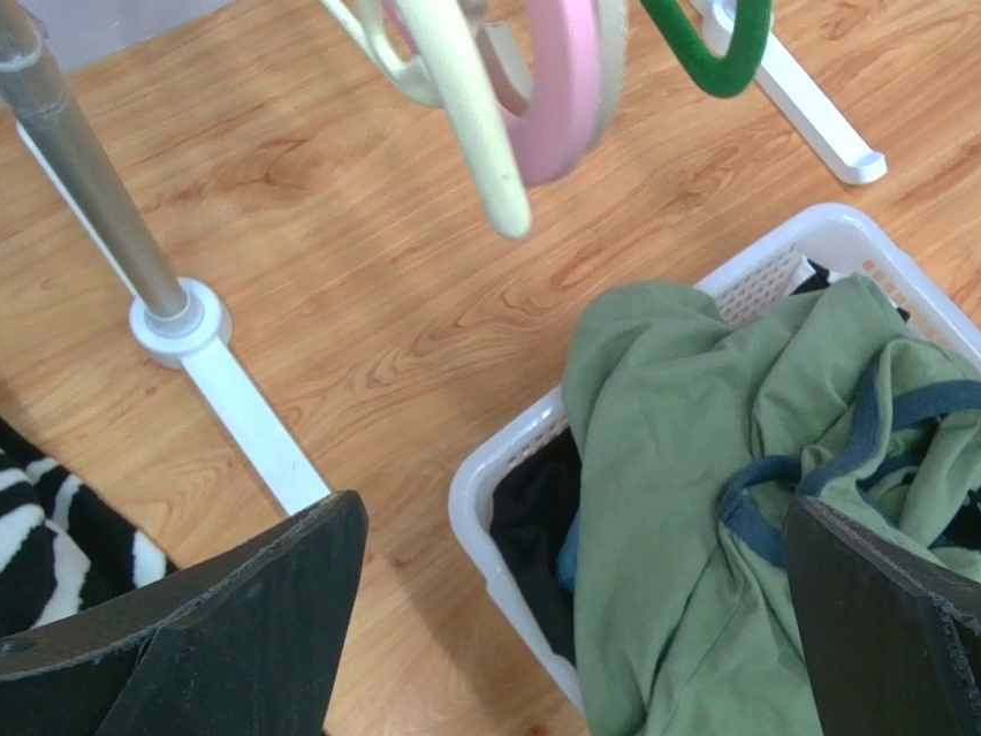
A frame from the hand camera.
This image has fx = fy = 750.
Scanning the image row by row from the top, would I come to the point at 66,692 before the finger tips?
no
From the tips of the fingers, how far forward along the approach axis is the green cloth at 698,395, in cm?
about 19.2 cm
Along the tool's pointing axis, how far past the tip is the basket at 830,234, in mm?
about 346 mm
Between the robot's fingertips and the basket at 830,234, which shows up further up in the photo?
the basket at 830,234
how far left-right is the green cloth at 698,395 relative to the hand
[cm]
6.4 cm right
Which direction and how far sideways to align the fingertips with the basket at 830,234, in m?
0.170 m right
